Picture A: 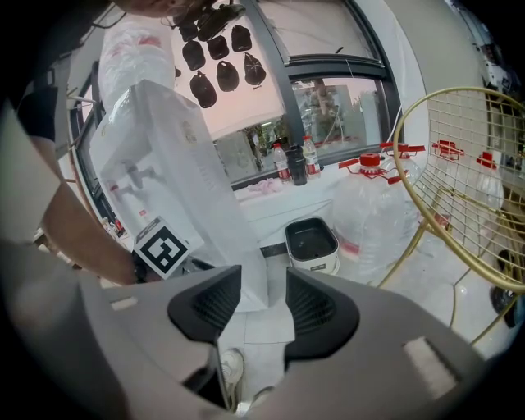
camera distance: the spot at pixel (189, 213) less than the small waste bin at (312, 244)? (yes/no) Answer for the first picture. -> Yes
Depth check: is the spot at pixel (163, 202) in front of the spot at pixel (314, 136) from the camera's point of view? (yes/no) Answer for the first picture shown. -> Yes
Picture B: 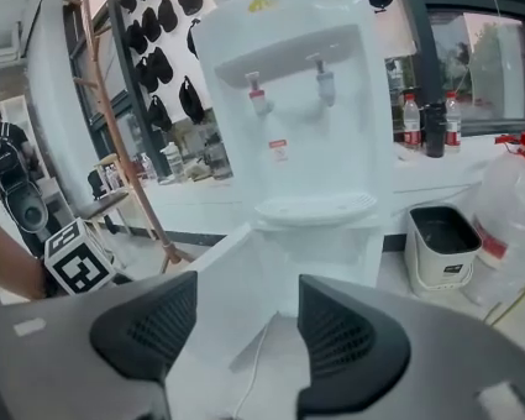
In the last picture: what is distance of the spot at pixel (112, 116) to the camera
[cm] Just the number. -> 49.8
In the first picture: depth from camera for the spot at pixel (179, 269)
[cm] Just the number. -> 17.1
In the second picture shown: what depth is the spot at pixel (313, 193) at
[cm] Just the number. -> 37.4
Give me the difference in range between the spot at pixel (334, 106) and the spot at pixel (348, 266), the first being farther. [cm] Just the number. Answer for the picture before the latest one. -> 27.2
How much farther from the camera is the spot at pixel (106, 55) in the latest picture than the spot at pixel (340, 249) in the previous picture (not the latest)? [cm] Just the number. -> 43.7
